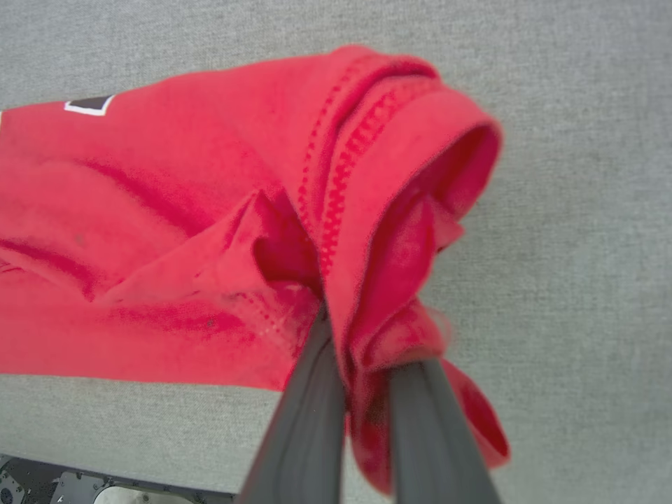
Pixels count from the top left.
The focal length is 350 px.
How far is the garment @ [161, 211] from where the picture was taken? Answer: 0.155m.
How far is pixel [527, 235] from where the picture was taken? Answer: 0.132m.
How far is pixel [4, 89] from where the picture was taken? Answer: 0.187m.
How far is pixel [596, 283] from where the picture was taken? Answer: 0.126m.
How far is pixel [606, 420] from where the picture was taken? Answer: 0.127m.
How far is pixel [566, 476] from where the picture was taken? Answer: 0.132m.
